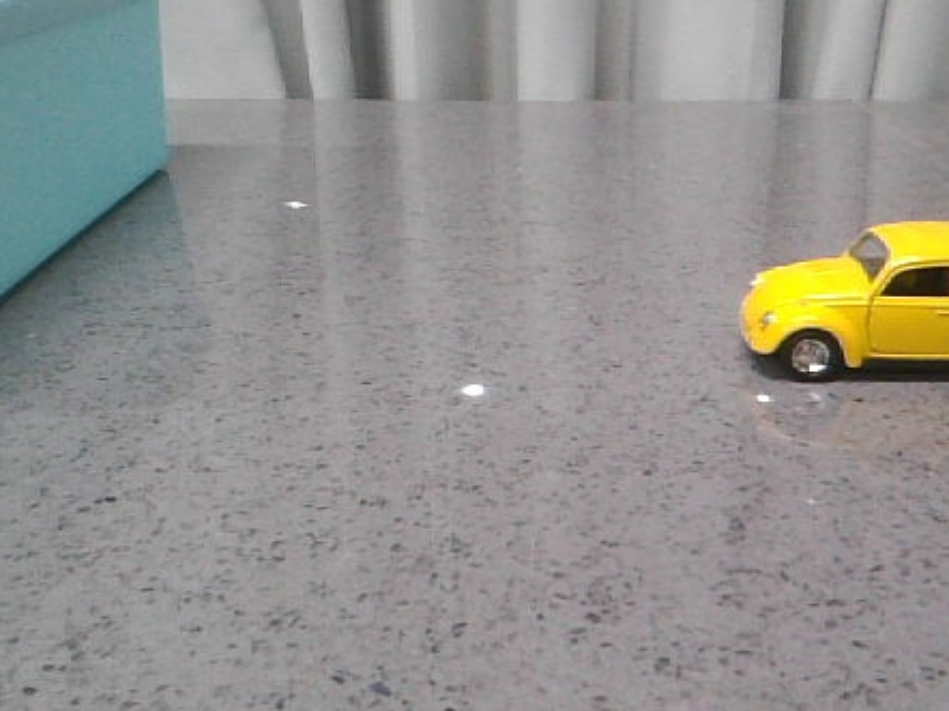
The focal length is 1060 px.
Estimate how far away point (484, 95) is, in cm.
84.7
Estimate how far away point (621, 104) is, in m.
0.832
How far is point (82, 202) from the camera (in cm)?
45.1
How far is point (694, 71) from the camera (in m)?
0.753
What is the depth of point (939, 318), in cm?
31.4
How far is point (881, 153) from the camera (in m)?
0.766
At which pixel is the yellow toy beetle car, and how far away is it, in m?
(902, 291), 0.312 m
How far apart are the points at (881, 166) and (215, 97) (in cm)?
48.0
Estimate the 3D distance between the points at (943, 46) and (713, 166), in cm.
18.2
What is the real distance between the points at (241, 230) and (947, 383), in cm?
59.3
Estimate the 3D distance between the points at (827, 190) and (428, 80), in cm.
30.2
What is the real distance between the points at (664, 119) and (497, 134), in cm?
15.9
